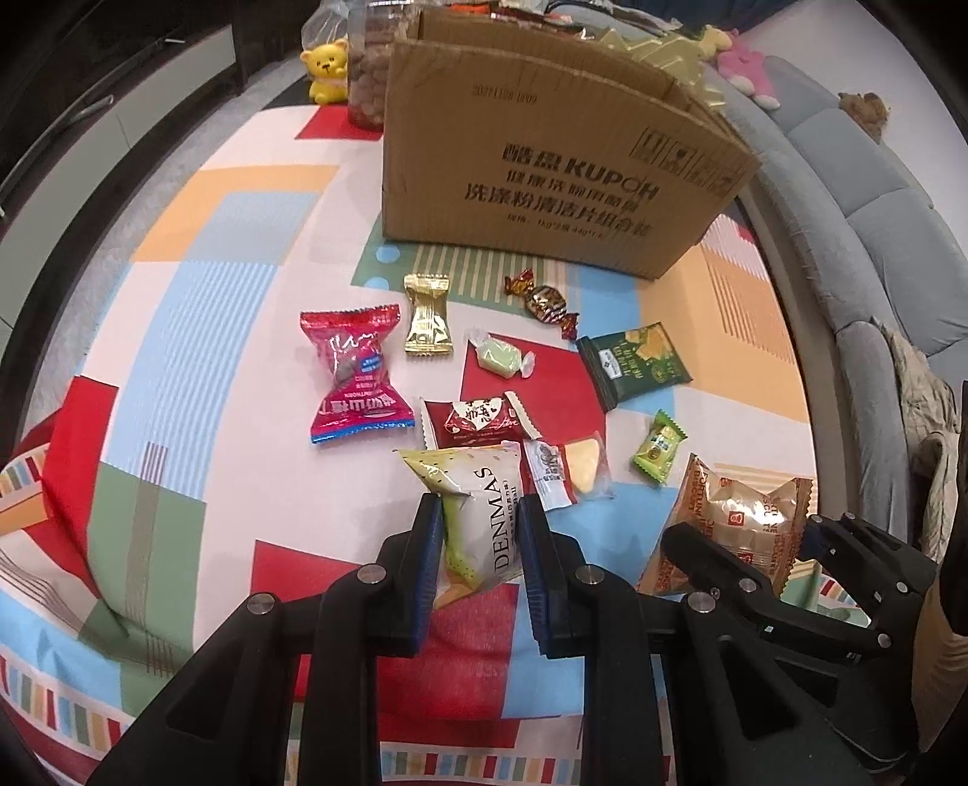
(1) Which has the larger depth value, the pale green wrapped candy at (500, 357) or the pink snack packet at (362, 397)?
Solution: pale green wrapped candy
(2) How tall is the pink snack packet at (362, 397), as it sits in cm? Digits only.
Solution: 3.3
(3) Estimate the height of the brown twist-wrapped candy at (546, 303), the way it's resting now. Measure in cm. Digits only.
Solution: 1.9
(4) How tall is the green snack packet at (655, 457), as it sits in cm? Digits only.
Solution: 1.5
